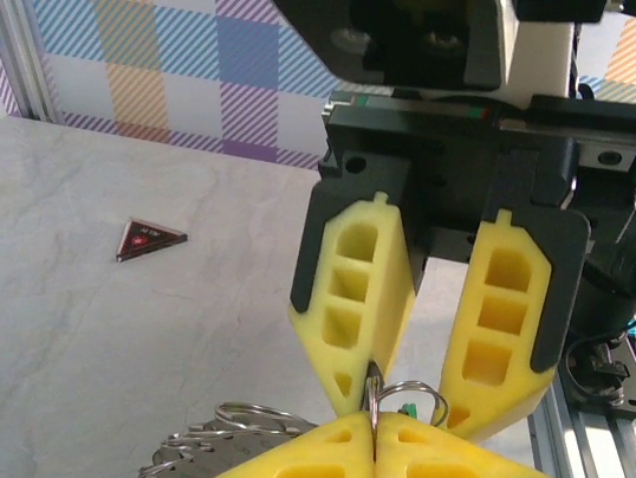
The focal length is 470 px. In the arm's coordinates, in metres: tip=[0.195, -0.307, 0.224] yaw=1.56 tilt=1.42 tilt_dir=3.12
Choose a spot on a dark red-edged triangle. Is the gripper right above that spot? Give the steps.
Dark red-edged triangle: pixel (145, 238)
Where the gripper would land: below the image
Error right in the image: about -0.209 m
Error up in the image: about 0.339 m
Image right, in the arm's axes = (cos(yaw), sin(yaw)) = (cos(1.56), sin(1.56)) = (0.011, 1.000)
Image up, in the arm's axes = (-sin(yaw), cos(yaw)) = (-1.000, 0.011)
Move = error right * image right + error up * image up = -0.209 * (0.011, 1.000) + 0.339 * (-1.000, 0.011) = (-0.341, -0.205) m
Goal = tip + move = (0.195, -0.307) + (-0.341, -0.205) = (-0.146, -0.512) m
Distance to move = sqrt((-0.341)^2 + (-0.205)^2) = 0.398 m
Lined up (within 0.02 m)? 0.398 >= 0.02, so no
